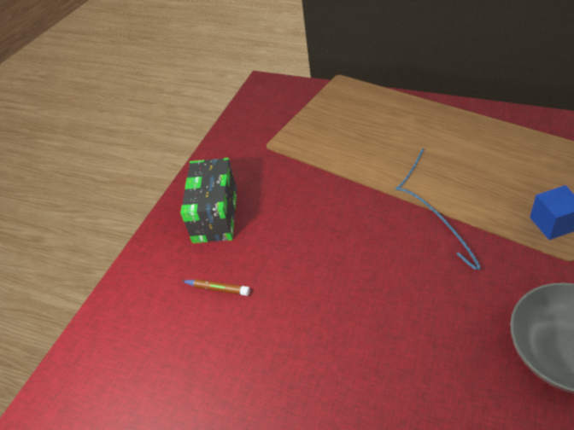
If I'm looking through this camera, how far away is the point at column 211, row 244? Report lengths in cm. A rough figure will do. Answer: approx. 95cm
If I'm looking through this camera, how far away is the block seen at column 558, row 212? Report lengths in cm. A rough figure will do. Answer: approx. 83cm
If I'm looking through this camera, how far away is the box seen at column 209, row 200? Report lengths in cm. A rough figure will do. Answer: approx. 91cm
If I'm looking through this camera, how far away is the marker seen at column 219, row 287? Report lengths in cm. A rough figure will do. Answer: approx. 87cm
